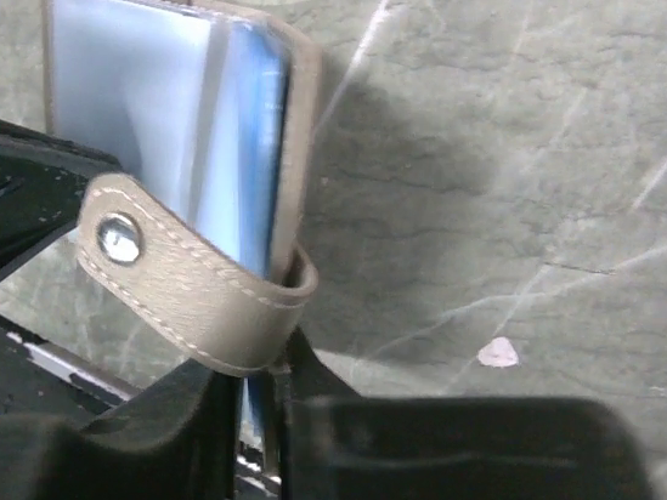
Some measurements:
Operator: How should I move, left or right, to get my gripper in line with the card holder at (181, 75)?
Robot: left
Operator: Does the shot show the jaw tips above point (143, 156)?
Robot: no
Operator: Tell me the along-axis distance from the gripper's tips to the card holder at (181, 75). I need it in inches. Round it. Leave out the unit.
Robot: 3
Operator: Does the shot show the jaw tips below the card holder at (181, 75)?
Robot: yes
